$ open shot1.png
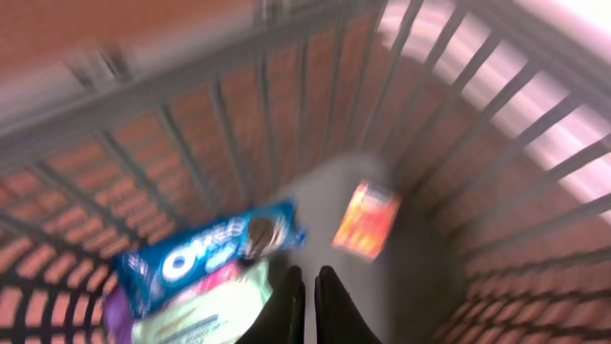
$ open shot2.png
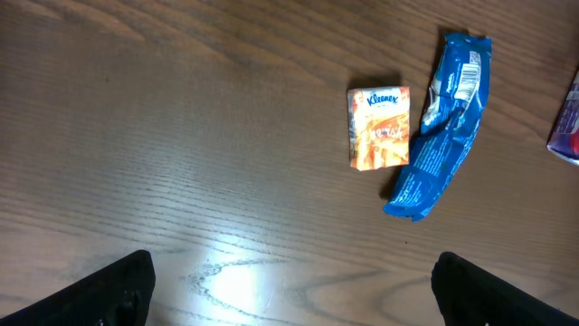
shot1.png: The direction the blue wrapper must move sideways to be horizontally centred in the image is right.
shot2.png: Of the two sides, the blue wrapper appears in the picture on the right.
